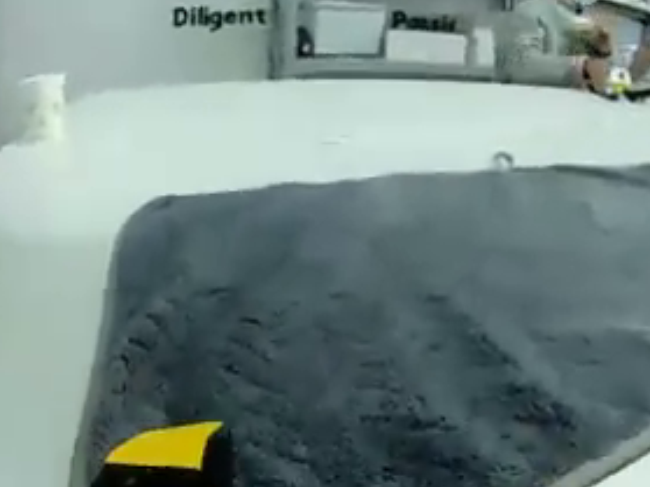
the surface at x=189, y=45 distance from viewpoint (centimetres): 252.7
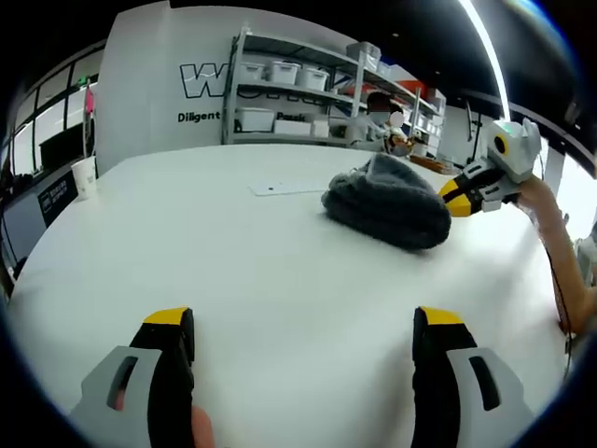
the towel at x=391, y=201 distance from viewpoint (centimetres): 20.6
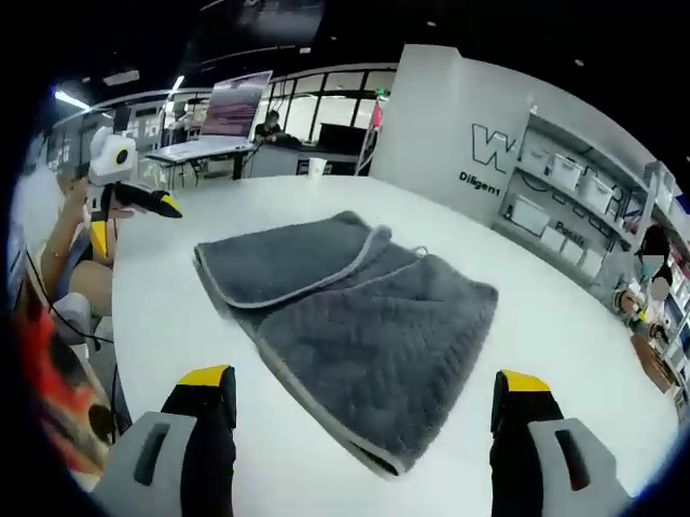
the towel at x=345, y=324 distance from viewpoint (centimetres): 23.6
